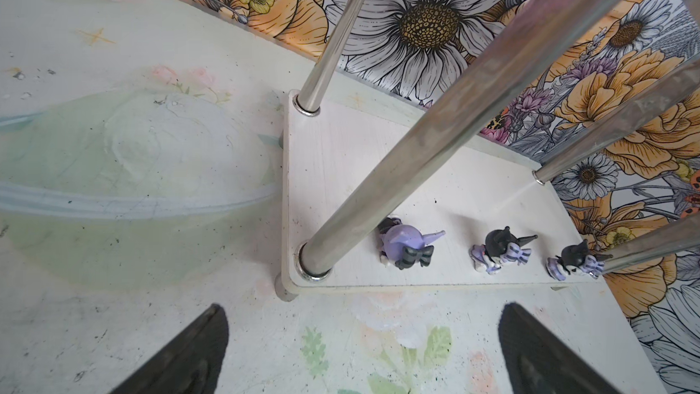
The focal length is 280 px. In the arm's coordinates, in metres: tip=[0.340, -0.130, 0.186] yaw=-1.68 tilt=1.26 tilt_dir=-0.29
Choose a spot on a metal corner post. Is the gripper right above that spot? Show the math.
Metal corner post: at (307, 100)
Where the gripper would land: (242, 389)
Error right in the image ≈ -0.014 m (measured parallel to the ground, though from here the point appears right of the landing spot)
Error up in the image ≈ 0.217 m
Image right, in the arm's axes = (cos(yaw), sin(yaw)) = (cos(-1.68), sin(-1.68)) = (-0.109, -0.994)
Image up, in the arm's axes = (-sin(yaw), cos(yaw)) = (0.994, -0.109)
Move = error right × image right + error up × image up = -0.014 × (-0.109, -0.994) + 0.217 × (0.994, -0.109) = (0.217, -0.010) m
Goal = tip + move = (0.340, -0.130) + (0.217, -0.010) = (0.557, -0.140) m
Length of the move = √(0.217² + (-0.010)²) = 0.217 m
Lined up (within 0.02 m)? 0.217 ≥ 0.02, so no
